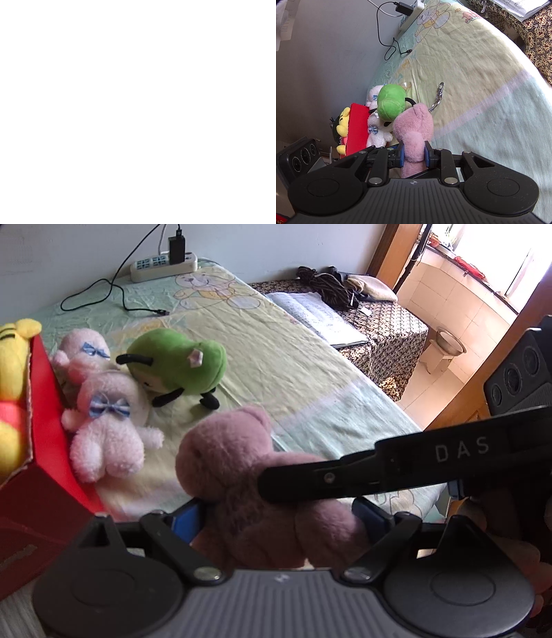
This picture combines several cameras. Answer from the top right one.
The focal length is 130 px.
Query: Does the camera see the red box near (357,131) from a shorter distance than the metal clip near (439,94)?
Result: no
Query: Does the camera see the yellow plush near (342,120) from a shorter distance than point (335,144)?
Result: yes
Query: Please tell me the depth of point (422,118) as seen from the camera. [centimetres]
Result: 16.1
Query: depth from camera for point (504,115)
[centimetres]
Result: 13.0
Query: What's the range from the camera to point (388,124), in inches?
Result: 12.6
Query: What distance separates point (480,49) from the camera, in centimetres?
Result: 17.5
